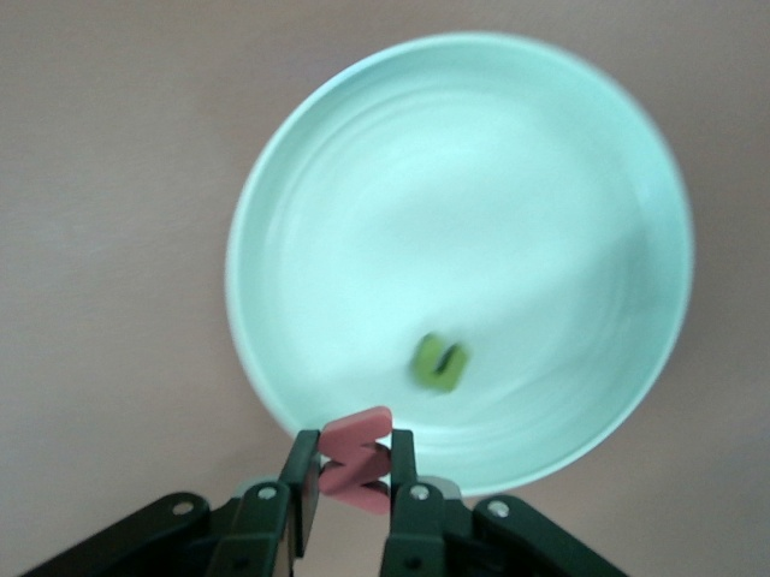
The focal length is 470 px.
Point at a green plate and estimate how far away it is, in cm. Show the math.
Position in the image: (481, 180)
Edge pixels: (248, 180), (678, 331)
Apparent span = √((678 − 248)² + (331 − 180)²) = 456 px
True span ≈ 19.6 cm
Depth = focal length × true span ÷ apparent span = 470 × 19.6 ÷ 456 = 20.2 cm
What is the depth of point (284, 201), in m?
0.201
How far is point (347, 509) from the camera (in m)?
0.244
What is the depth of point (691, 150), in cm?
21.7
